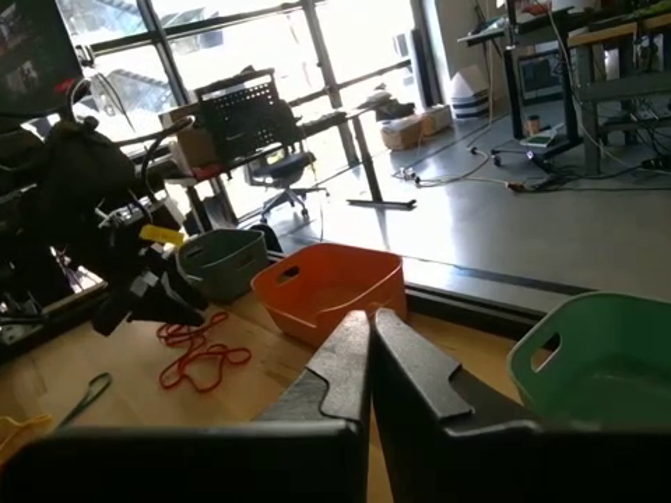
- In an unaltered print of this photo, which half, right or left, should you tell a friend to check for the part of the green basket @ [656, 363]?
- right
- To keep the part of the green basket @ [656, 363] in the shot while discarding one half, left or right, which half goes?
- left
